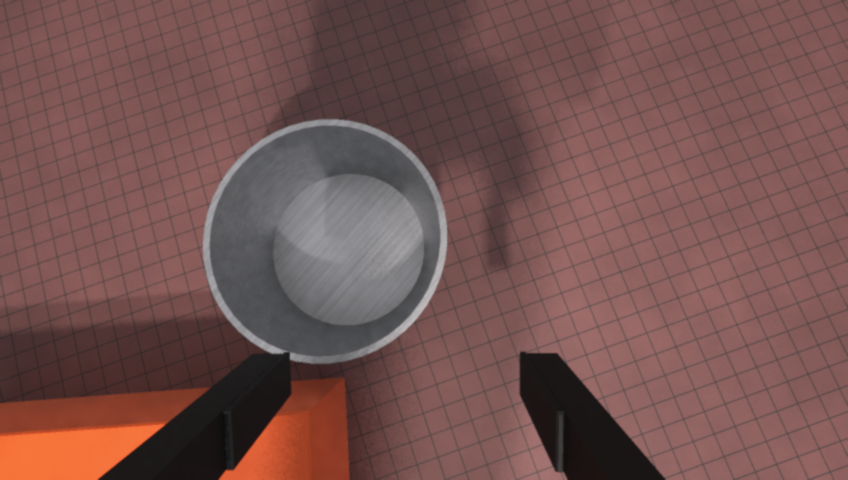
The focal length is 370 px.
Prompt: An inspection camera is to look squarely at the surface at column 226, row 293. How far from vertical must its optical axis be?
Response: 84°.

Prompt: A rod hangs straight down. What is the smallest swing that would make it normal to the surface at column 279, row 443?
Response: 0°.

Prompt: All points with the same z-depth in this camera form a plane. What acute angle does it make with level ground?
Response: 8°.

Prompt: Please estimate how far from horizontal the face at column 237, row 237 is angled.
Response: 79°.

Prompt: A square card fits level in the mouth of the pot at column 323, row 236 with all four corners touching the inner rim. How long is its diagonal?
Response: 3.8 in.

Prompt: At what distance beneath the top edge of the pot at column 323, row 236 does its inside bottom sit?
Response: 1.7 in.

